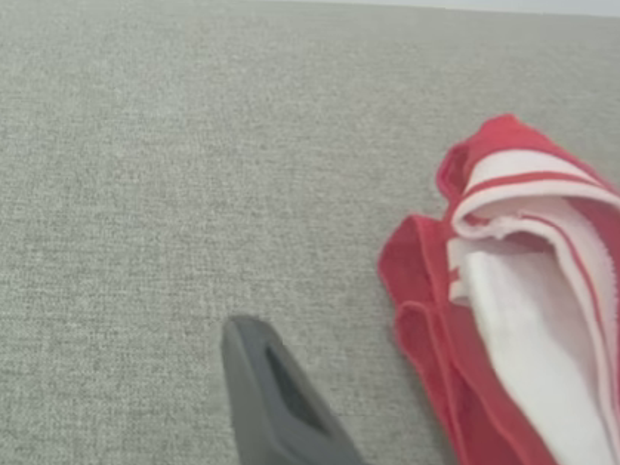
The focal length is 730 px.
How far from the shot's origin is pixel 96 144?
25.0 centimetres

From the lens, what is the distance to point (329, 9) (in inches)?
16.25

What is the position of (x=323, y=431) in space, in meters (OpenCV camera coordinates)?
(0.002, 0.024, 0.089)

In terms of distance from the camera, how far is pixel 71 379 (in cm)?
17.0

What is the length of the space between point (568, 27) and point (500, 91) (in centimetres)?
11.8

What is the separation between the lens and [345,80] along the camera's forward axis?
324mm

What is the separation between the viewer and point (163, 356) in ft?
0.600

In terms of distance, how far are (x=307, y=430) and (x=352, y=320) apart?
4.80 inches

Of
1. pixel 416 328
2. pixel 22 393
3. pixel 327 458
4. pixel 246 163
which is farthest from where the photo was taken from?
pixel 246 163

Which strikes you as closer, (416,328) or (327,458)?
(327,458)

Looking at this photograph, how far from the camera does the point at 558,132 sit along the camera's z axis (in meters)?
0.314

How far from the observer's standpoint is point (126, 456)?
0.522 ft

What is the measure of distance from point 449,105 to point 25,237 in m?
0.183

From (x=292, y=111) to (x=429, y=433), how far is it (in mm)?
147

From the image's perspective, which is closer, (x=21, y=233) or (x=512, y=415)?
(x=512, y=415)

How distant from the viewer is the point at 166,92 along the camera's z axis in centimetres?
29.0

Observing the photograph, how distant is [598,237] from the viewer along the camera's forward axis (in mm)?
188

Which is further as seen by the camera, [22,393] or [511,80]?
[511,80]

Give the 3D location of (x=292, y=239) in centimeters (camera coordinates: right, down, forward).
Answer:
(-0.6, 0.2, 22.9)

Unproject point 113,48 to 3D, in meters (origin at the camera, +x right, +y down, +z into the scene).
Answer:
(-0.087, -0.084, 0.324)

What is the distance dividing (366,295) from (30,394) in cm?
9.9

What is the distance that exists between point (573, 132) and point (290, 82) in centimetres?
10.7

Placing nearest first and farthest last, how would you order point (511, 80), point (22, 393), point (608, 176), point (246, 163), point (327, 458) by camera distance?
point (327, 458), point (22, 393), point (246, 163), point (608, 176), point (511, 80)
